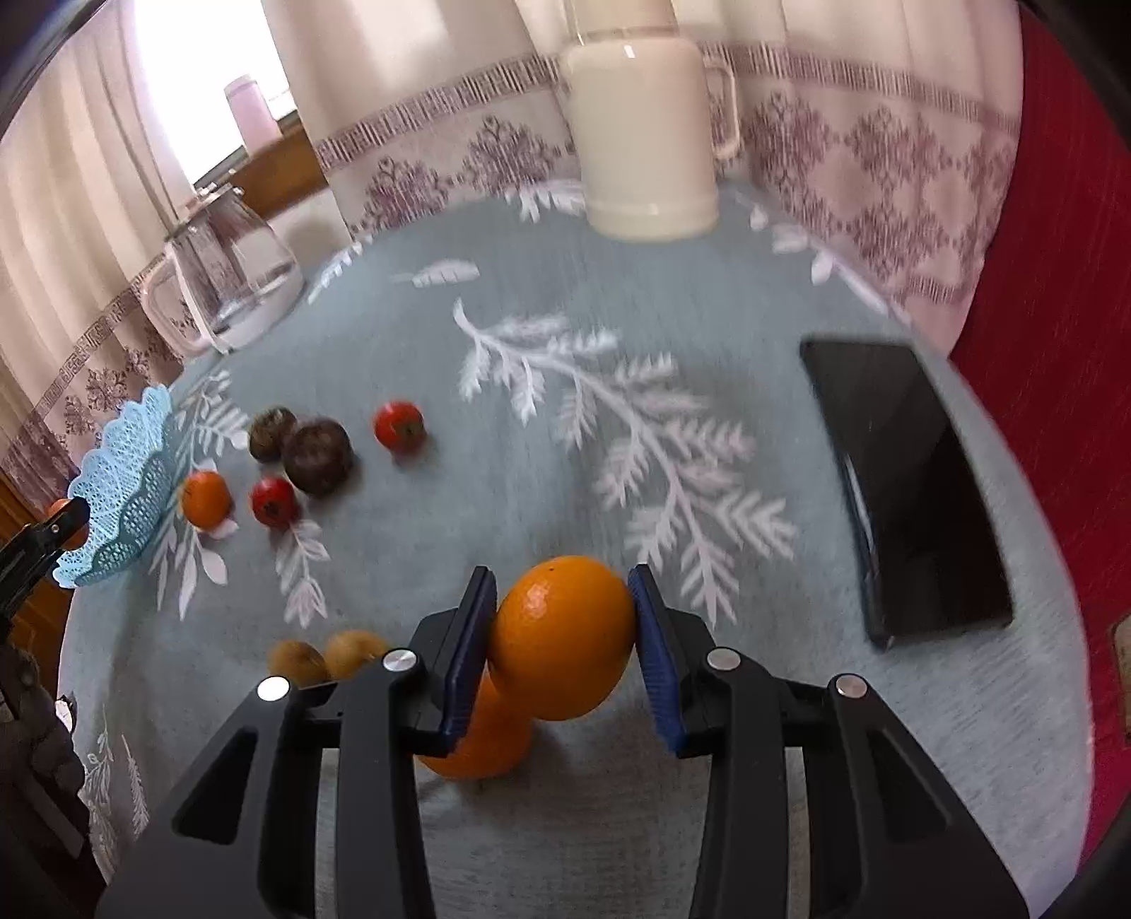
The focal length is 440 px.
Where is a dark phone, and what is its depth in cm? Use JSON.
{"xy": [917, 505], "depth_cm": 13.5}
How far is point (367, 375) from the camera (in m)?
0.28
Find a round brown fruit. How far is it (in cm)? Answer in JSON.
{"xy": [351, 649], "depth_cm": 13.8}
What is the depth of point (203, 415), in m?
0.33
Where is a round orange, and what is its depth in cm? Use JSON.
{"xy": [563, 630], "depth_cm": 9.3}
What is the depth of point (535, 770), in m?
0.12
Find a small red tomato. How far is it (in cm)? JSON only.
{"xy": [398, 425], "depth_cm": 21.0}
